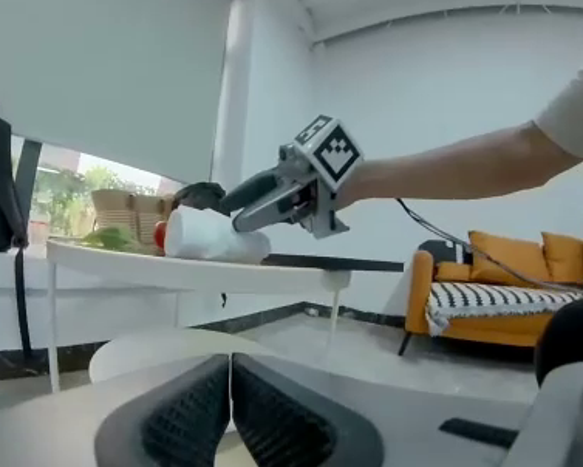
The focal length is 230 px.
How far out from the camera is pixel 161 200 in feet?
2.830

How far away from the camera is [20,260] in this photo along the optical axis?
1.175 feet

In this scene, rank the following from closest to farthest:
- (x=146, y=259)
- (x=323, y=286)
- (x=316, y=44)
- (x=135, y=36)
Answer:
(x=146, y=259), (x=323, y=286), (x=135, y=36), (x=316, y=44)

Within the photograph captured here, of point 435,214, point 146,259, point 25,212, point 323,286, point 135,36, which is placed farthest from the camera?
point 435,214

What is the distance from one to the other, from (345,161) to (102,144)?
0.965m

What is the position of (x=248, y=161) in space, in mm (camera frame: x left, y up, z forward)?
(232, 408, 1280)

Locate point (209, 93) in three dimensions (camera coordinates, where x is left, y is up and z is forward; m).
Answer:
(0.463, 0.875, 1.266)

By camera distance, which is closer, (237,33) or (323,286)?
(323,286)

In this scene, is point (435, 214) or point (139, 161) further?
point (435, 214)

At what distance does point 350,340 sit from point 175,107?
1664mm

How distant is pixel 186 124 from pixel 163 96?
19.4 cm

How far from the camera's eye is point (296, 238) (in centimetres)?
178.5

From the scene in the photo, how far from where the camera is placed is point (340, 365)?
1.016 meters

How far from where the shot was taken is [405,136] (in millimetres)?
1903

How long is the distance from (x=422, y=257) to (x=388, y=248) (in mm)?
710

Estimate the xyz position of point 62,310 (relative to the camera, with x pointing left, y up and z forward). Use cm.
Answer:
(67.0, -23.7, 47.0)

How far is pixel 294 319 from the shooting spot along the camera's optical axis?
5.712 ft

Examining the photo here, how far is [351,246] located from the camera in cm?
199.3

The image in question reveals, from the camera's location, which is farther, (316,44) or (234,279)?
(316,44)

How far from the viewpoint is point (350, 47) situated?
215.9 cm

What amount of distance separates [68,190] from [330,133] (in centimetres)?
99.0

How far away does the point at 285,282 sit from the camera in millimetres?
243

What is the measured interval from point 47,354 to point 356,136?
2443 mm
